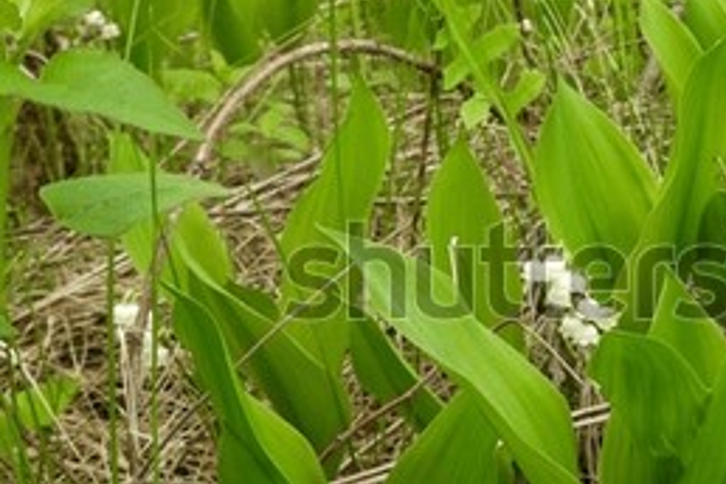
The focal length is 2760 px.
The scene depth at the thin dry stick seen at column 279, row 68 is 117 centimetres.
